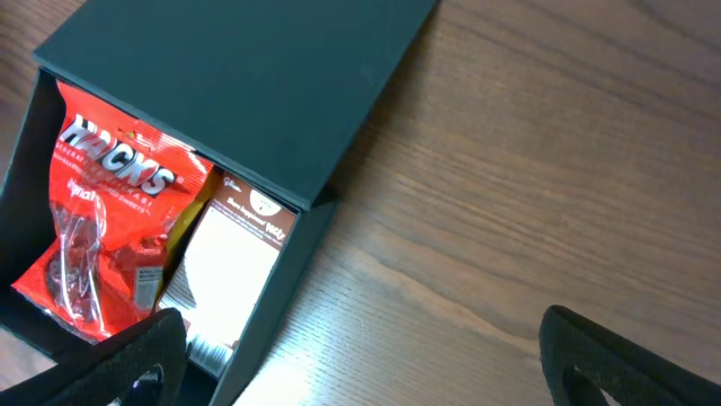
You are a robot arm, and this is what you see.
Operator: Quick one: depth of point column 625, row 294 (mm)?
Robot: I'd estimate 248 mm.
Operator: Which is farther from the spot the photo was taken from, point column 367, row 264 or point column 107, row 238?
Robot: Point column 367, row 264.
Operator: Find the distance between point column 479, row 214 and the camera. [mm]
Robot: Its depth is about 262 mm.
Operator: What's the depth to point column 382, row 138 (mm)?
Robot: The camera is 269 mm from point column 382, row 138.
